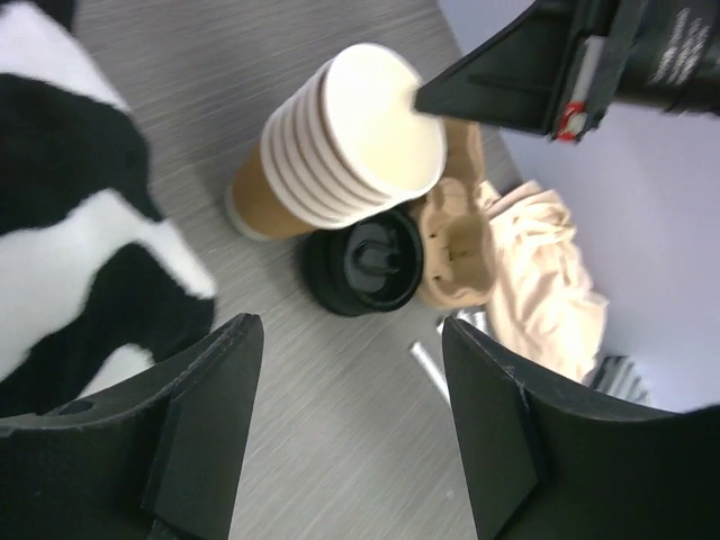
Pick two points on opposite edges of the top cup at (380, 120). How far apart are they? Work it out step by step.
True size: about 8.5 cm
Edges: (345, 49), (418, 196)
Size in pixels = sqrt((418 - 345)^2 + (196 - 49)^2) = 164 px
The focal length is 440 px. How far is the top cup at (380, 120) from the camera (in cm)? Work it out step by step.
Depth = focal length * true size / size in pixels = 440 * 8.5 / 164 = 22.8 cm
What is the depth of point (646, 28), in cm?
20.4
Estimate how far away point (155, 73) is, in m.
0.345
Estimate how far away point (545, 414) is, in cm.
7.1
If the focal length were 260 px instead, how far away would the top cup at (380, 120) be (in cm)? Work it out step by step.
Depth = focal length * true size / size in pixels = 260 * 8.5 / 164 = 13.5 cm
